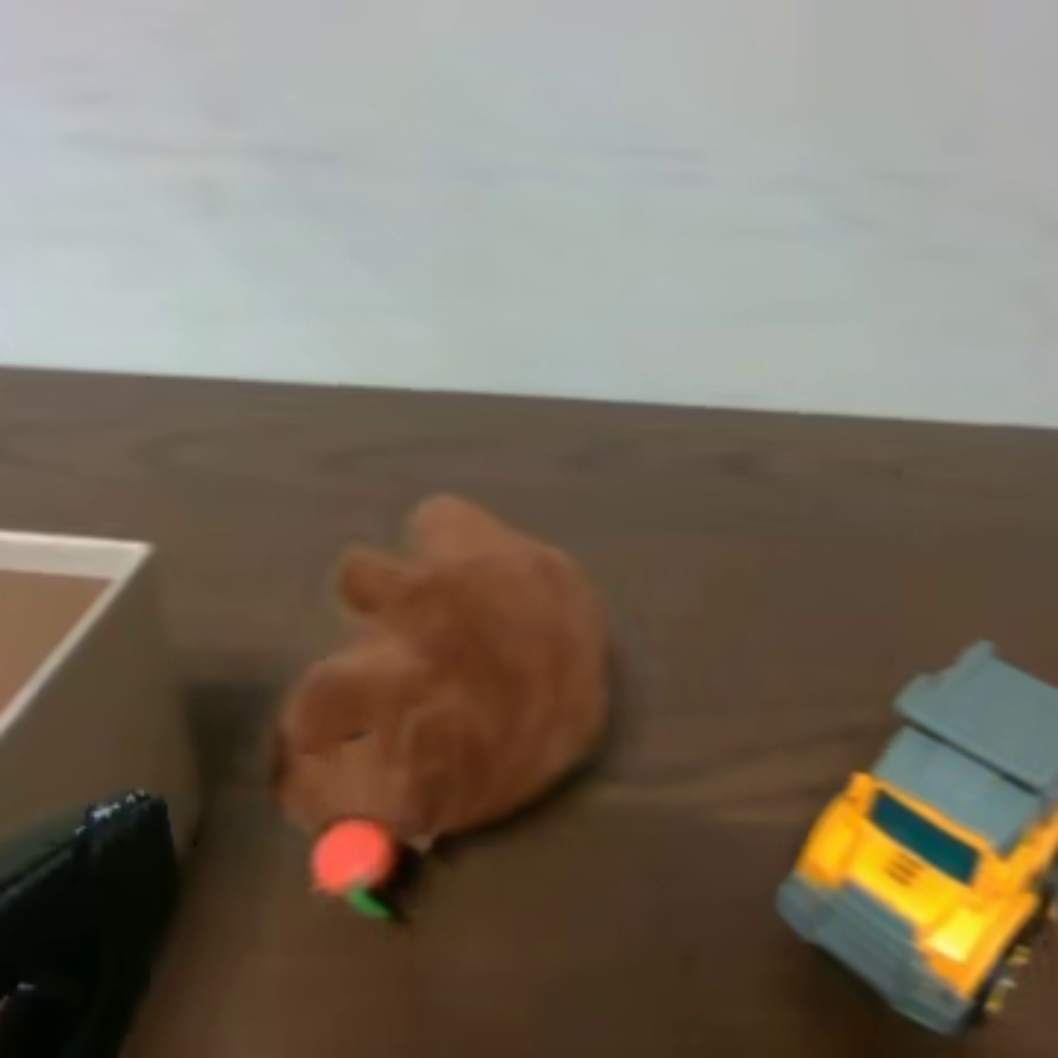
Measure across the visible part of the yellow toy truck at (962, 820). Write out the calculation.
True span: about 10.2 cm
Edges: (869, 980), (1043, 683)
Apparent span = sqrt((1043 - 869)^2 + (980 - 683)^2) = 344 px
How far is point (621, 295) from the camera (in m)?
0.58
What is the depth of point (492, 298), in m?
0.58
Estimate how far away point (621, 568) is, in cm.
45.2
